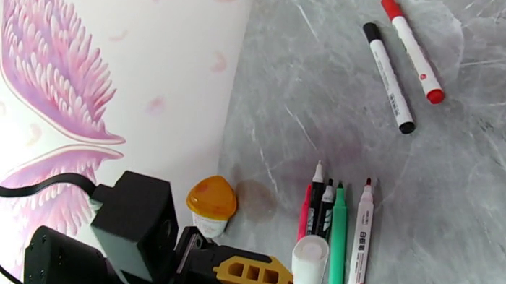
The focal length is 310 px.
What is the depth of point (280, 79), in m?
0.49
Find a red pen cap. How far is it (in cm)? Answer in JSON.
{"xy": [390, 6], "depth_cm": 27.6}
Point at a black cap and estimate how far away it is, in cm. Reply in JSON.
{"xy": [370, 28], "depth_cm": 30.4}
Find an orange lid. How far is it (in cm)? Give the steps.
Pixel: (212, 199)
Edge pixels: (197, 184), (230, 216)
Apparent size = √((230 − 197)² + (216 − 184)²) = 46 px
Physical size ≈ 8.8 cm
Depth = focal length × physical size ÷ apparent size = 310 × 8.8 ÷ 46 = 59.3 cm
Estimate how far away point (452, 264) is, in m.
0.22
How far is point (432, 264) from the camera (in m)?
0.24
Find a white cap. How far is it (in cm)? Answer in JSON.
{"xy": [308, 272], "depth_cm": 14.5}
